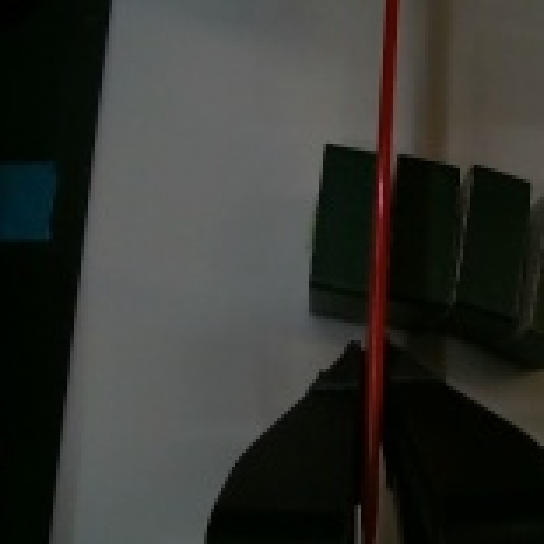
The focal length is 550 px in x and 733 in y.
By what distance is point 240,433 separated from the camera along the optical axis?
7.46 inches

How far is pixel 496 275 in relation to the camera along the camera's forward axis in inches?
5.96

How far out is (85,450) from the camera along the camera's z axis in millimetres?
192

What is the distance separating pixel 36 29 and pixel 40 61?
0.010 m

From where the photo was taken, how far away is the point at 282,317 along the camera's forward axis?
0.640ft

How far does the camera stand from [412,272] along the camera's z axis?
0.501 feet

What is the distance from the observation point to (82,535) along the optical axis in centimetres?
18.8

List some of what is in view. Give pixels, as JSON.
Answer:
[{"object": "sushi roll", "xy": [458, 250]}]

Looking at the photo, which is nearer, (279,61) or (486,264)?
(486,264)

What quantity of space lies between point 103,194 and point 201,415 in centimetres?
7.0

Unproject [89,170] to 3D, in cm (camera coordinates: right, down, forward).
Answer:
(-6.5, -2.8, 20.8)

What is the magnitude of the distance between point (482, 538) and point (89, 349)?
158 mm

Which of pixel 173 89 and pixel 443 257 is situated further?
pixel 173 89

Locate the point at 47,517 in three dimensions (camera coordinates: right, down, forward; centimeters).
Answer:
(-7.3, 6.1, 18.9)

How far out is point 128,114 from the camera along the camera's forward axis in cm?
21.1

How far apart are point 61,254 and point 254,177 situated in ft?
0.233

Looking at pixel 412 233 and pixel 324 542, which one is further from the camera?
pixel 412 233

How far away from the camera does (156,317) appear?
0.649 feet
